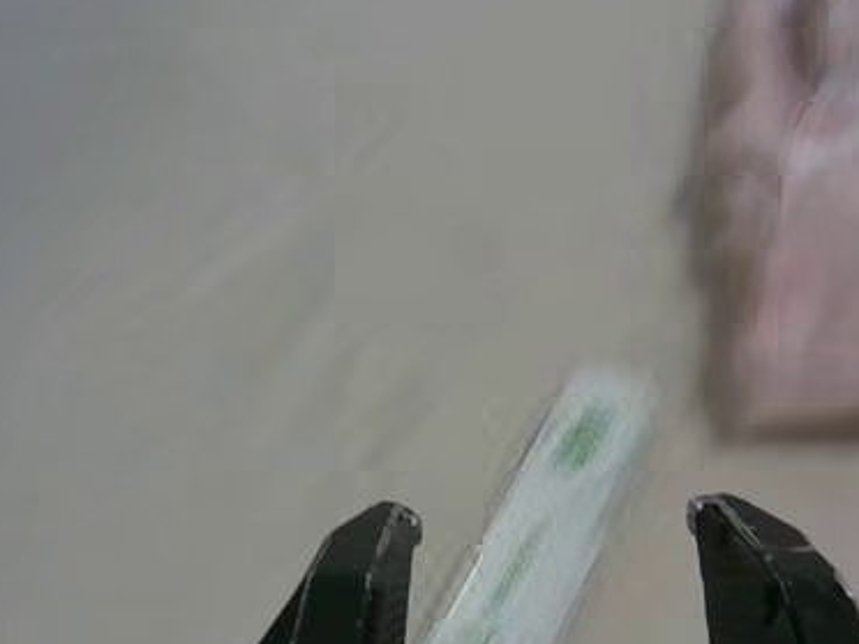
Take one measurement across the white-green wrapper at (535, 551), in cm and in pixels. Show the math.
Actual span ≈ 4.2 cm
Opposite edges: (487, 525), (588, 580)
Span in the image = √((588 − 487)² + (580 − 525)²) = 115 px
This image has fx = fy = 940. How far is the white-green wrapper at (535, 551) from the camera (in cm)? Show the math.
Depth = focal length × actual span / span in the image = 940 × 4.2 / 115 = 34.3 cm
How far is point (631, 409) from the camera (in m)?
0.349
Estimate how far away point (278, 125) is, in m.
0.498
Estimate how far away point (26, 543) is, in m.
0.382
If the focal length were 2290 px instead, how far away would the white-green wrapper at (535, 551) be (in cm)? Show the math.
Depth = focal length × actual span / span in the image = 2290 × 4.2 / 115 = 83.6 cm
